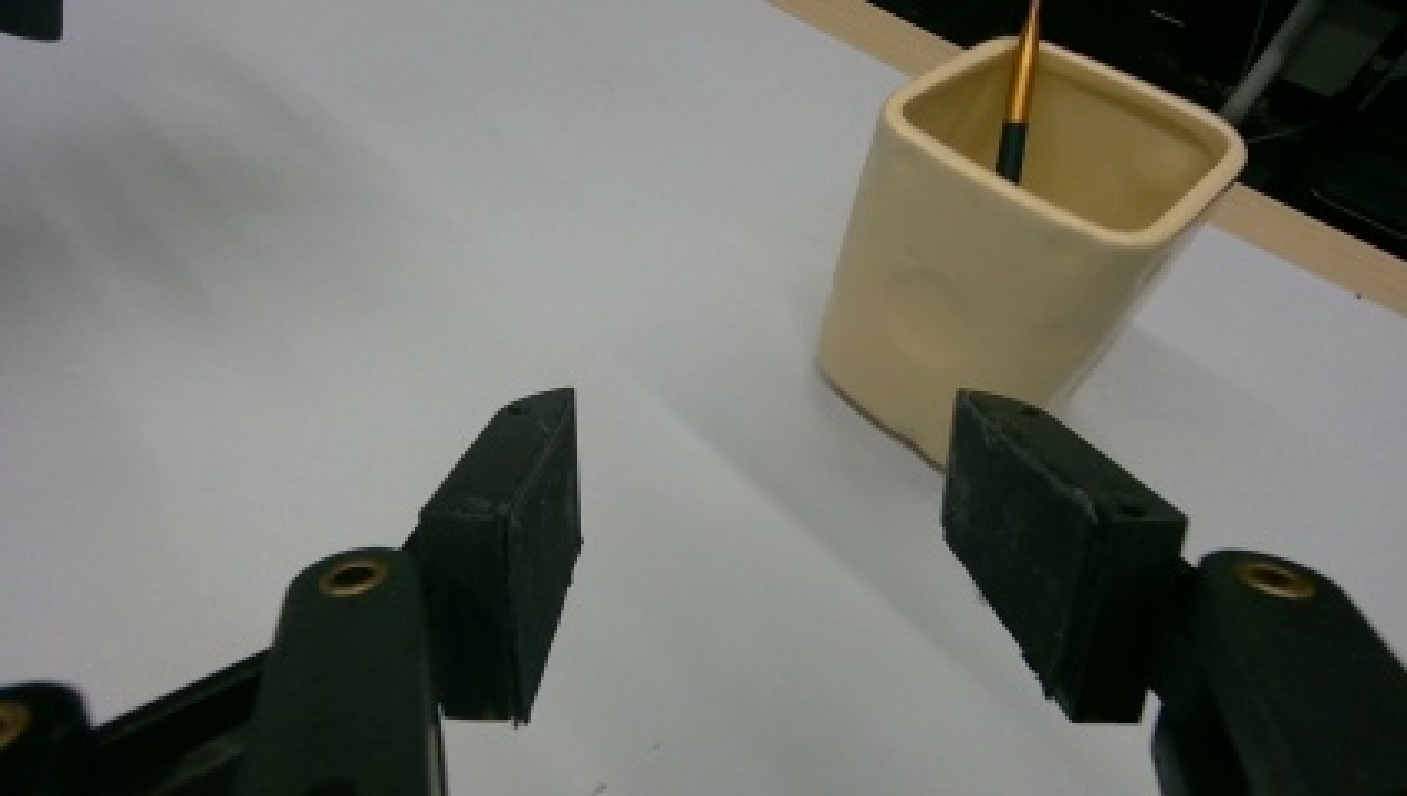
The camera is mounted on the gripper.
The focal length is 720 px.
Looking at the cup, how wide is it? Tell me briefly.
Width-wise, the cup comes in at 8 cm.
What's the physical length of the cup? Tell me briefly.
The longest measurement of the cup is around 13 cm.
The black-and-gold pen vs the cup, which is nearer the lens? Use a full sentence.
In this photo, of the black-and-gold pen and the cup, the one closer to the camera is the cup.
